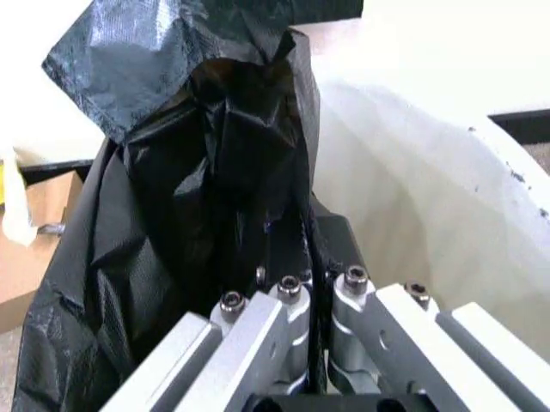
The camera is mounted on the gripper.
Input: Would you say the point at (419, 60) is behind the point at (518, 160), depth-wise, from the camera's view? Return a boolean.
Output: true
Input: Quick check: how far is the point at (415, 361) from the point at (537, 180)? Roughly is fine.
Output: 6 inches
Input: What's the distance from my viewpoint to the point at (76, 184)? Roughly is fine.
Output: 21 inches
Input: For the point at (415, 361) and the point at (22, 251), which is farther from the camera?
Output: the point at (22, 251)
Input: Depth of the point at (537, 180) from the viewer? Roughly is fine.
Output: 6 inches
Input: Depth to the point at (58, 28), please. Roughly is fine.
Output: 16 inches
